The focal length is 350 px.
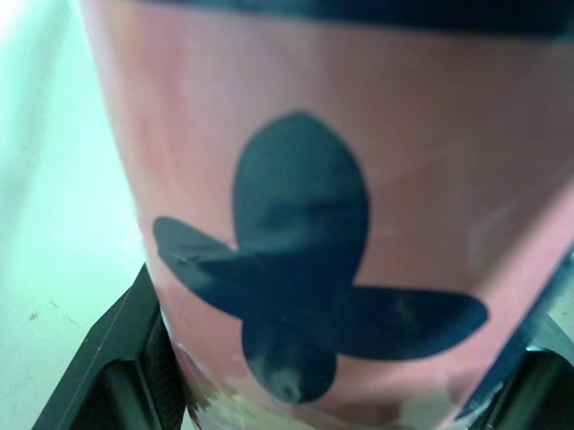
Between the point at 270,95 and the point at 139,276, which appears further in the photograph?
the point at 139,276

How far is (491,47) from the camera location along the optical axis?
4.2cm

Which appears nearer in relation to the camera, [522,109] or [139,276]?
[522,109]

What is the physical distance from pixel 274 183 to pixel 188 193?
0.57 inches

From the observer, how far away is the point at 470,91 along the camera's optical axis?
4.3 centimetres

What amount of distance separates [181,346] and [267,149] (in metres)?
0.047

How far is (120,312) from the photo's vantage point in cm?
6.5

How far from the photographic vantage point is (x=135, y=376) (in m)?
0.061

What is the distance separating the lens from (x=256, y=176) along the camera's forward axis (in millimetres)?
47

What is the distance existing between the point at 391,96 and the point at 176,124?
2.9cm

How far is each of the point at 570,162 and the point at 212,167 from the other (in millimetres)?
49

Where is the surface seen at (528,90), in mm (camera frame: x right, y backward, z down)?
(30, -43, -16)

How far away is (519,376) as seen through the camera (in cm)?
6.3

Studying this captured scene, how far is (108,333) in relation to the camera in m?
0.062

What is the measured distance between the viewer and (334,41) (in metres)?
0.041

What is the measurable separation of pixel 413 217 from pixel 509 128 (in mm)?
17

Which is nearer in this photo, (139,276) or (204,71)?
(204,71)

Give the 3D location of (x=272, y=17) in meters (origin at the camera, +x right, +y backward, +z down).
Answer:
(-0.002, -0.042, -0.024)

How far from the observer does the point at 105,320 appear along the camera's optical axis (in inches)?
2.54

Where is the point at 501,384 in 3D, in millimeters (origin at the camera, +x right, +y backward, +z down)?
(40, -64, 31)
